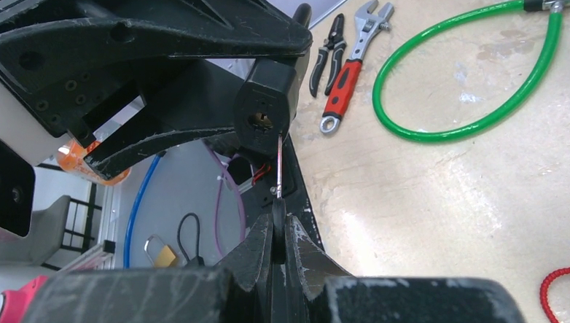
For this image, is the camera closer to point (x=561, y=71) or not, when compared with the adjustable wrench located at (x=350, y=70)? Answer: yes
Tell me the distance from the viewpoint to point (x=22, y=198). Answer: 15.2 cm
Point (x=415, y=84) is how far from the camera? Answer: 44.6 cm
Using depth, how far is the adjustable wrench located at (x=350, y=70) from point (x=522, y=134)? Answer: 25.6 cm
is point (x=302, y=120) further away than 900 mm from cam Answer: no
